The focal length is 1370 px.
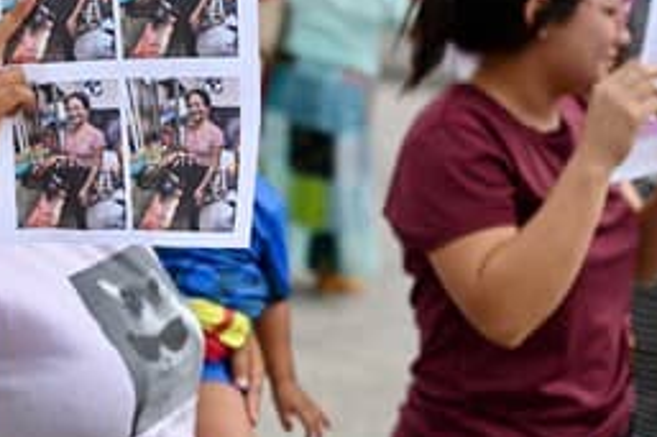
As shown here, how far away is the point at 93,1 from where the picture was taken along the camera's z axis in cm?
140

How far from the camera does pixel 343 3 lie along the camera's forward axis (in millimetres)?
6524

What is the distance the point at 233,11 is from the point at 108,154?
197 mm

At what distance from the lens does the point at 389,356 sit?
5679 millimetres

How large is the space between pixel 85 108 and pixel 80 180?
0.25ft

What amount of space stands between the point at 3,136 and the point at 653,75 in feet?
3.64

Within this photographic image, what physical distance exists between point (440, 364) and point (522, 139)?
388 mm

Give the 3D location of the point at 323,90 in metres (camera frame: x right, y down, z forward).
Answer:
(-0.02, -0.62, 6.59)

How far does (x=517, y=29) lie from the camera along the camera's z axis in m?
2.22

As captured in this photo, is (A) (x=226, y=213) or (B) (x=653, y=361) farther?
(B) (x=653, y=361)

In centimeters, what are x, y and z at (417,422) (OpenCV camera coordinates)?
(15, 34, 232)

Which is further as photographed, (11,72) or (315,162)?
(315,162)

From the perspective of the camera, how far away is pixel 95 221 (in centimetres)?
143

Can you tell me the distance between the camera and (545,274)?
202cm

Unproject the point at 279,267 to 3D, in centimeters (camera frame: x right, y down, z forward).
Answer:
(-8, 8, 229)

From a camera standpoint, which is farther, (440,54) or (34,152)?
(440,54)

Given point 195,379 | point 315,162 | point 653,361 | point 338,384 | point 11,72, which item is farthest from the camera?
point 315,162

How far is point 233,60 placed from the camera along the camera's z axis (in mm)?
1389

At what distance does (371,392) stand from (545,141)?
9.94 ft

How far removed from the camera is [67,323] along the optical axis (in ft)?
5.22

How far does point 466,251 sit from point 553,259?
0.46 ft

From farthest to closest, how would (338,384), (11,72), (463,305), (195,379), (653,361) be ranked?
(338,384) > (653,361) > (463,305) > (195,379) > (11,72)

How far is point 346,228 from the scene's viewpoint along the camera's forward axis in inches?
259
